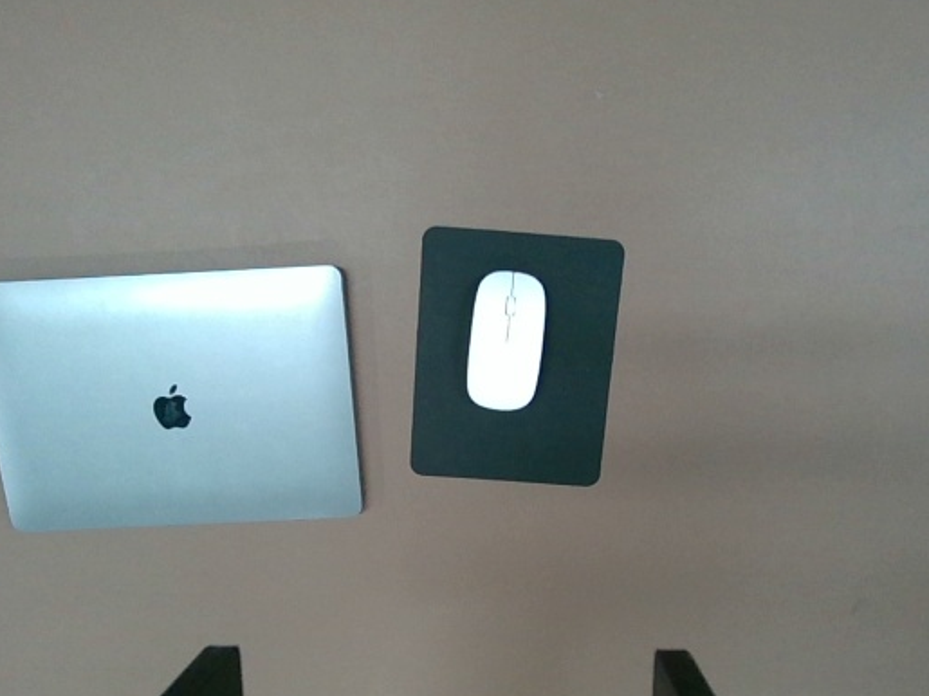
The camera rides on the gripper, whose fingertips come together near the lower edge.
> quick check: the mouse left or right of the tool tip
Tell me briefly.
Right, that's it.
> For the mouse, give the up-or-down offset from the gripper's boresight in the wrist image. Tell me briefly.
Around 9.3 centimetres up, I think.
